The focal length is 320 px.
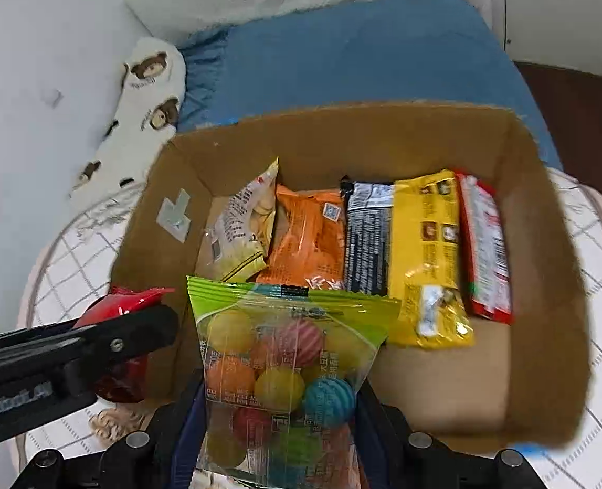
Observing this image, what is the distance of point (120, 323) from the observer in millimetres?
93

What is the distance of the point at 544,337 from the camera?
0.173m

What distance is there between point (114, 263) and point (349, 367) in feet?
0.739

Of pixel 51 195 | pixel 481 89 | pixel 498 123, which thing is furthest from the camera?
pixel 51 195

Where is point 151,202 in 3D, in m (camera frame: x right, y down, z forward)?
(-0.138, -0.043, 0.281)

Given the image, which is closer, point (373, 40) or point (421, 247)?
point (421, 247)

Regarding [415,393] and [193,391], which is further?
[415,393]

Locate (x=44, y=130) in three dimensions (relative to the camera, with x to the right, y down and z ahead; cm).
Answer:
(-88.4, -45.1, 83.5)

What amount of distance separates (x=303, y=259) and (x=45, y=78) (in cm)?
125.0

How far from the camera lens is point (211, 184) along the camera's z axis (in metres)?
0.353

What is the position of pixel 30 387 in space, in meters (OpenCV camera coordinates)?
(-0.059, 0.029, 0.047)

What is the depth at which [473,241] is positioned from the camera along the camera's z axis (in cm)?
23.4

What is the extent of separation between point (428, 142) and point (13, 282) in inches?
44.30

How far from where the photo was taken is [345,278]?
26.4cm

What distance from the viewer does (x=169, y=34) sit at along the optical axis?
1.280 m

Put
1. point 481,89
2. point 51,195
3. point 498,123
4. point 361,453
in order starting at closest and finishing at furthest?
1. point 361,453
2. point 498,123
3. point 481,89
4. point 51,195

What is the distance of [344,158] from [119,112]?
1.187 m

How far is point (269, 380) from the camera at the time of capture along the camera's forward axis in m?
0.092

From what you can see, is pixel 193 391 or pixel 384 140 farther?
pixel 384 140

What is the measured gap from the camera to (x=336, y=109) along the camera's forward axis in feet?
0.818

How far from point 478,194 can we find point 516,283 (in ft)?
0.287

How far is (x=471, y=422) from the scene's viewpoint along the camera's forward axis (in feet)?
0.675

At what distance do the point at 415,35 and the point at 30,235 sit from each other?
4.713 feet
